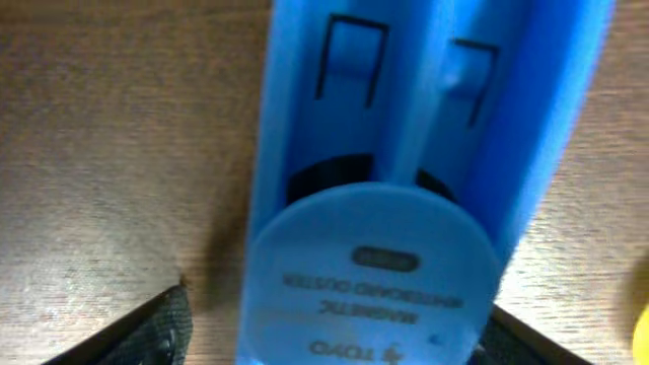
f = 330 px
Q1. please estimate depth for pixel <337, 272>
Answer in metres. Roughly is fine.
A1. Somewhere near 0.06 metres.

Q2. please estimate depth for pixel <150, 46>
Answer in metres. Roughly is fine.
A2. Somewhere near 0.07 metres.

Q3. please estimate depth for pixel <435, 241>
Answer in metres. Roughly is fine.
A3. Somewhere near 0.06 metres.

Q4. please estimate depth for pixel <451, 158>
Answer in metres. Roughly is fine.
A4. Somewhere near 0.07 metres.

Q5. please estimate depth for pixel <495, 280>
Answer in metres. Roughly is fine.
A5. Somewhere near 0.06 metres.

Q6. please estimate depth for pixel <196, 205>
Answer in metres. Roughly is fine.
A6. Somewhere near 0.09 metres.

